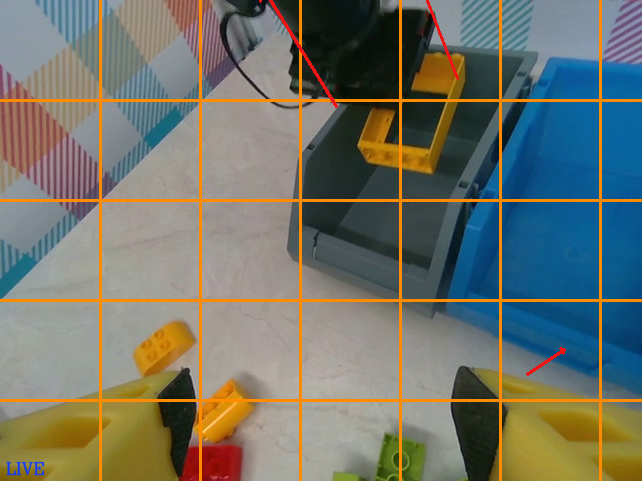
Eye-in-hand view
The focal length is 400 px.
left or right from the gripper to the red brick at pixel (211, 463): Left.
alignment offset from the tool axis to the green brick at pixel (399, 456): Right: 6.1 centimetres and down: 20.2 centimetres.
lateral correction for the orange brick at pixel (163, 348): Left.
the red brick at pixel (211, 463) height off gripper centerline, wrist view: Down: 23.6 centimetres.
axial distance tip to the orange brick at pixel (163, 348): 24.0 centimetres.
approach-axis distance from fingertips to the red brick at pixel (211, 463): 14.1 centimetres.
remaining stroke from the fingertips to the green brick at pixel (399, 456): 12.5 centimetres.
